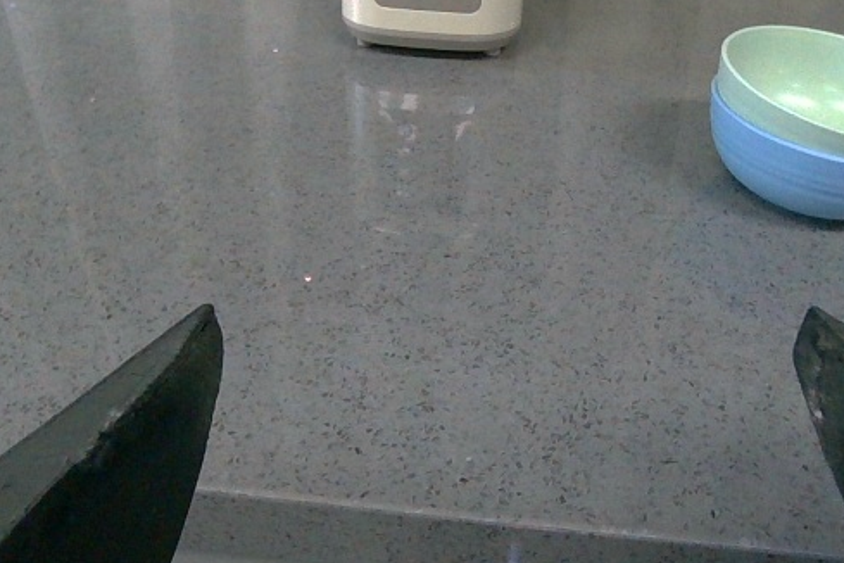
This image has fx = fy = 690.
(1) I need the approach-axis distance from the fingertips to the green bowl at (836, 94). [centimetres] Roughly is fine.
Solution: Approximately 33cm
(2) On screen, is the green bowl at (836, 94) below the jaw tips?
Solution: No
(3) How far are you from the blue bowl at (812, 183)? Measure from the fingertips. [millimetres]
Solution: Approximately 321mm
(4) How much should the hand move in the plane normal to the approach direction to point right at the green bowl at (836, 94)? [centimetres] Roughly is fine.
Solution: Right: 25cm / down: 10cm
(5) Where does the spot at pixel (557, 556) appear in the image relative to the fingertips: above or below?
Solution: Below
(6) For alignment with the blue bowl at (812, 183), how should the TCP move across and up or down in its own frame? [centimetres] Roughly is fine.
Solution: Right: 19cm / down: 11cm
